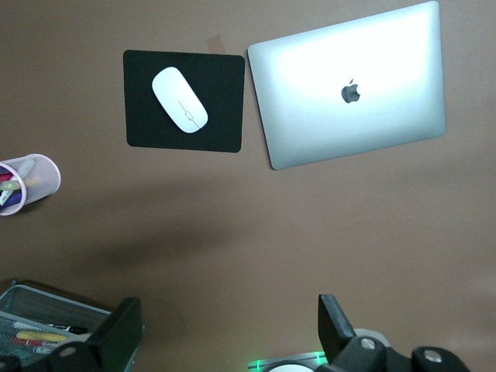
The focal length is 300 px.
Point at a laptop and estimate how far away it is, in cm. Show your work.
Location: (353, 87)
Endpoints: (259, 105), (442, 67)
Span in the image = √((442 − 259)² + (105 − 67)²) = 187 px
Physical span ≈ 30.3 cm
Depth = focal length × physical span / span in the image = 300 × 30.3 / 187 = 48.6 cm
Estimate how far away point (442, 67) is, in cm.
48.4
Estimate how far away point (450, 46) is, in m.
0.48
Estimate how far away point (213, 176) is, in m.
0.55
